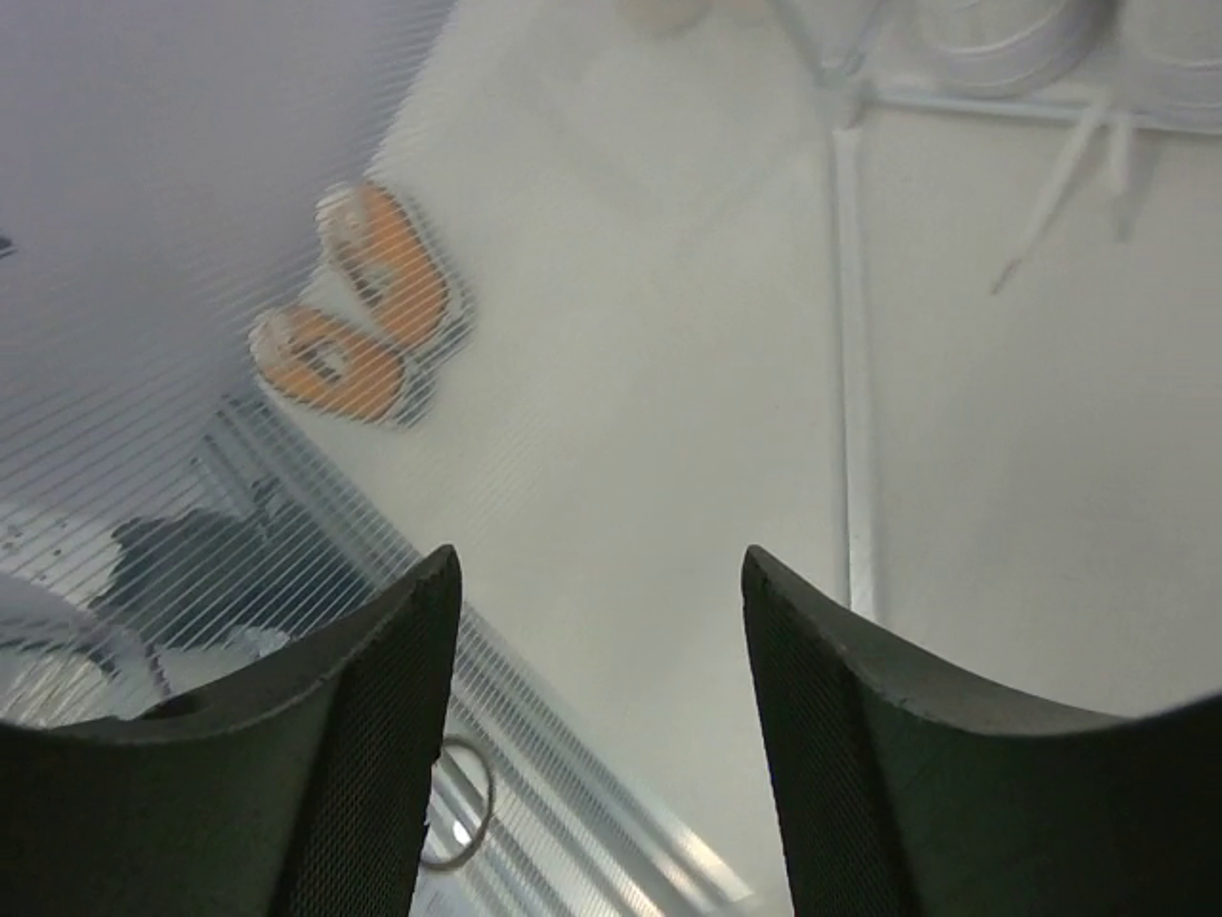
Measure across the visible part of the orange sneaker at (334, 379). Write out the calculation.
Actual span ≈ 7.2 cm
Edge pixels: (321, 411), (357, 329)
Span in the image = √((357 − 321)² + (411 − 329)²) = 90 px
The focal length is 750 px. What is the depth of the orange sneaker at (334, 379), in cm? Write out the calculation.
Distance from the camera = focal length × actual span ÷ span in the image = 750 × 7.2 ÷ 90 = 60.0 cm
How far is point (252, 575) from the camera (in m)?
0.522
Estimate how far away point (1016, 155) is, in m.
0.359
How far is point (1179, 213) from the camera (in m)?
0.312
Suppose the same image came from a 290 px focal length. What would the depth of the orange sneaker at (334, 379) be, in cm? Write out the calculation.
Distance from the camera = focal length × actual span ÷ span in the image = 290 × 7.2 ÷ 90 = 23.2 cm
